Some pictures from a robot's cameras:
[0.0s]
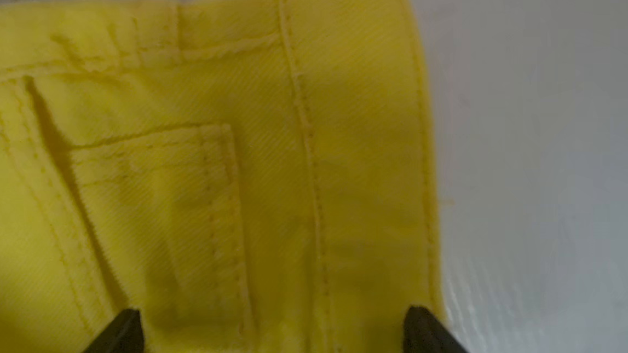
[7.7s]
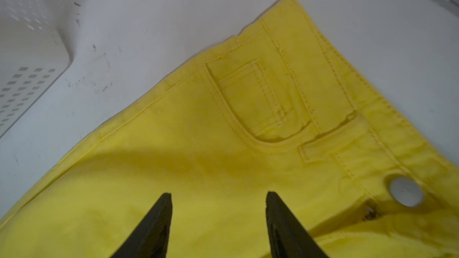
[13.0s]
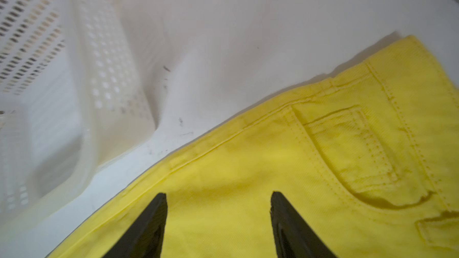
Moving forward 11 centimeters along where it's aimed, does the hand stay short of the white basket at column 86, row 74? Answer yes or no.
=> no
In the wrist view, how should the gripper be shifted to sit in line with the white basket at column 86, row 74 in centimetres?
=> left: 9.3 centimeters; up: 5.2 centimeters
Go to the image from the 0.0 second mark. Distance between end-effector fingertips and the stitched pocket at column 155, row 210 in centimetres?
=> 4.2 centimeters
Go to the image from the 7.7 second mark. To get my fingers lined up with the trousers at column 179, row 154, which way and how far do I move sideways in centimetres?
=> left: 3.7 centimeters
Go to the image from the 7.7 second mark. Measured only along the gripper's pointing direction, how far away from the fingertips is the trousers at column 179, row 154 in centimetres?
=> 7.5 centimeters
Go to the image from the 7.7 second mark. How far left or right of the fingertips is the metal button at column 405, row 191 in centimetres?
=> right: 14.4 centimeters
